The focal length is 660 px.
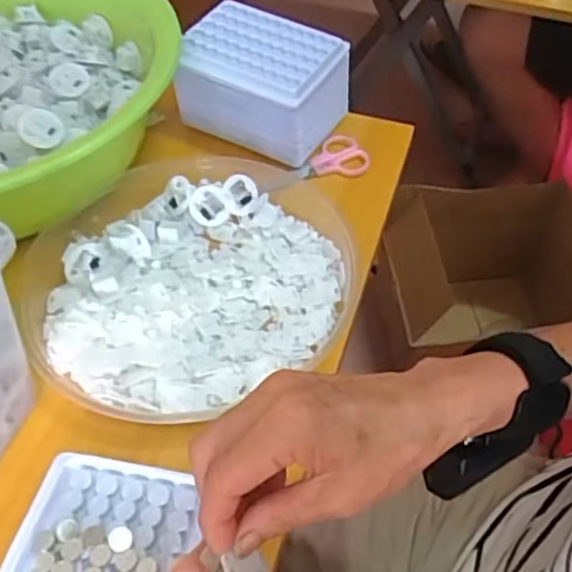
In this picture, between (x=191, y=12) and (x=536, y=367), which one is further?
(x=191, y=12)

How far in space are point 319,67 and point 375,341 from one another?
18.44 inches

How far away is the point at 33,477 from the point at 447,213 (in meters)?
0.699

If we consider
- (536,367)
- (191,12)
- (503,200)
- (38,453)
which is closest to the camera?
(536,367)

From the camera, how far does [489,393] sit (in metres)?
0.305

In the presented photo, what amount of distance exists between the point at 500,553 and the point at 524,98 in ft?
2.592

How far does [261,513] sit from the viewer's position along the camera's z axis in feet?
0.985

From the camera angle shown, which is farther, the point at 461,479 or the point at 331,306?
the point at 331,306

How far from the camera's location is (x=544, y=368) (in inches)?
12.55

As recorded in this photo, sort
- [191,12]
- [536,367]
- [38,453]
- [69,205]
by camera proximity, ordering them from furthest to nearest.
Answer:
1. [191,12]
2. [69,205]
3. [38,453]
4. [536,367]

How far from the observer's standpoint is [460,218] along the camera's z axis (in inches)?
38.93

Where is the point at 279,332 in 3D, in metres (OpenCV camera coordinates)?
(-0.002, 0.033, 0.480)

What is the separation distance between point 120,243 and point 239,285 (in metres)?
0.093

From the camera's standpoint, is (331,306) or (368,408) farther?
(331,306)

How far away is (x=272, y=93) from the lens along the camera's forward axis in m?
0.538

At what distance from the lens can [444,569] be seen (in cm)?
46.2

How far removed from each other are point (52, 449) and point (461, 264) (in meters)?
0.816

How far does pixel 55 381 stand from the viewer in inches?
17.21

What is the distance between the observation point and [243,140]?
605 mm

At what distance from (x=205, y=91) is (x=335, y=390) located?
0.367 m

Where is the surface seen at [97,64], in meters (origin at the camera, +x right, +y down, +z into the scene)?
(-0.165, -0.199, 0.608)

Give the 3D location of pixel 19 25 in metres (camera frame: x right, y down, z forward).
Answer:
(-0.240, -0.240, 0.632)

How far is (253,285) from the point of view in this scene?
0.504 meters
